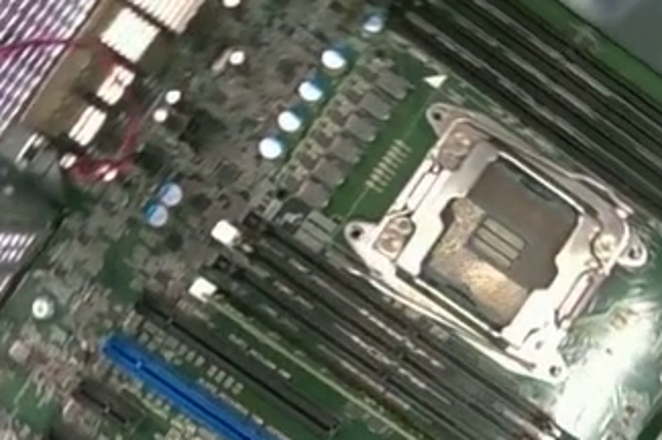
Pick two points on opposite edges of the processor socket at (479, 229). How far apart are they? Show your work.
Physical size ≈ 8.5 cm
Edges: (408, 181), (587, 301)
Apparent size = √((587 - 408)² + (301 - 181)²) = 216 px
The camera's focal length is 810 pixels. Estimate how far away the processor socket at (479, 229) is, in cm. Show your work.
Depth = focal length × physical size / apparent size = 810 × 8.5 / 216 = 31.9 cm
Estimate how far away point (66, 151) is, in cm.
30.8
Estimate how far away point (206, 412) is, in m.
0.306
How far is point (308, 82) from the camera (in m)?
0.307
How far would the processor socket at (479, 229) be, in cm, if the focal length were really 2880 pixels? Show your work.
Depth = focal length × physical size / apparent size = 2880 × 8.5 / 216 = 113.3 cm
